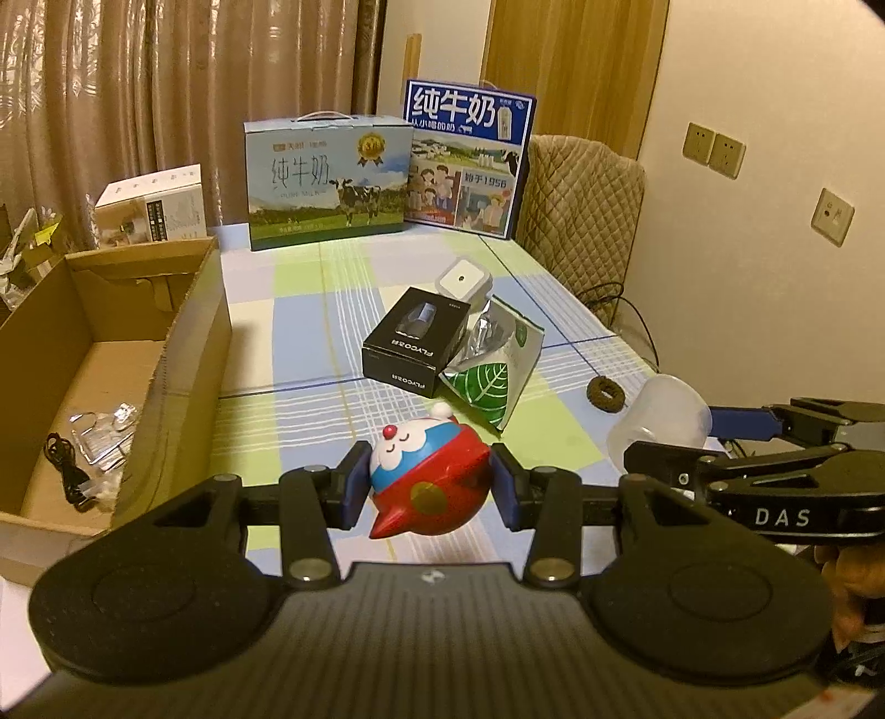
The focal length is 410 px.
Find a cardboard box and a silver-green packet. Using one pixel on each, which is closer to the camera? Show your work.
Cardboard box: at (318, 178), depth ≈ 59.8 cm
Silver-green packet: at (490, 370), depth ≈ 40.7 cm
Compare the depths: 40.7 < 59.8
Answer: silver-green packet
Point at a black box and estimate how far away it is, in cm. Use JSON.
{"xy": [413, 343], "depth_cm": 41.8}
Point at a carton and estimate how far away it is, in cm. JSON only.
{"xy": [158, 206], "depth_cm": 49.0}
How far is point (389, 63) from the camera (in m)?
1.145
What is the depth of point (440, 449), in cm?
12.8
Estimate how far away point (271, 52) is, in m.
1.100
